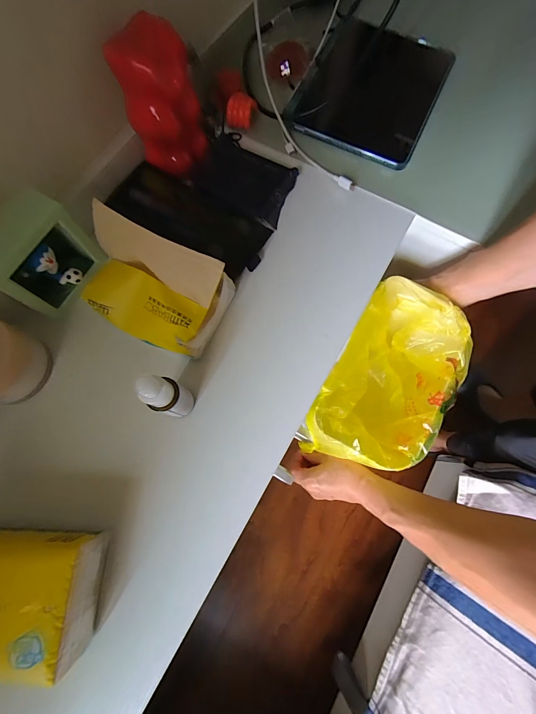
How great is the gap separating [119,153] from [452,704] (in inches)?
34.93

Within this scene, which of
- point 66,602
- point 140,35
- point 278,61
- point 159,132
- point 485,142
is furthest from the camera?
point 485,142

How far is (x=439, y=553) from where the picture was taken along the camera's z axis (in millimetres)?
311

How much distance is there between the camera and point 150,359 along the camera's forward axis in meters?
0.443

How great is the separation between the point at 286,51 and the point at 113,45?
0.274 meters

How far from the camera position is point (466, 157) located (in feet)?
2.531

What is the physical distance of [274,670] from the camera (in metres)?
0.896

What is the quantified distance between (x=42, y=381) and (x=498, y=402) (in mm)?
1241

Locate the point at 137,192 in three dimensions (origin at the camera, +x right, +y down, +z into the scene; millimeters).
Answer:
(-169, -213, 401)

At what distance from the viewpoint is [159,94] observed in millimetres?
326

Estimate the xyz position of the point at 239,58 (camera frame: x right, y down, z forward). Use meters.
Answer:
(-0.045, -0.467, 0.486)

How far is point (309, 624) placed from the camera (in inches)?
35.49

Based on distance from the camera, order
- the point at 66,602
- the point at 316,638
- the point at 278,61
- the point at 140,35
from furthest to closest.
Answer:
the point at 316,638, the point at 278,61, the point at 140,35, the point at 66,602

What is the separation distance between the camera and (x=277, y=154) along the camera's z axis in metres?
0.438

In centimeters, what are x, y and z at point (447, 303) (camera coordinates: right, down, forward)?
(23.4, -7.0, 40.5)

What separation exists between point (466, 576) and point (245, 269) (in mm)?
382

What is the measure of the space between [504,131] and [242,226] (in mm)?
796

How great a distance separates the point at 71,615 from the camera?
0.848ft

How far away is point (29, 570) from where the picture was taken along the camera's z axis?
25.3 cm

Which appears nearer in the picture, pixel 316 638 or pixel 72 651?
pixel 72 651

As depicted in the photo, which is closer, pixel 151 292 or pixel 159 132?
pixel 151 292

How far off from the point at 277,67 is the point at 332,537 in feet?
3.847

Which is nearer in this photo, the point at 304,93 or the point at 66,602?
the point at 66,602
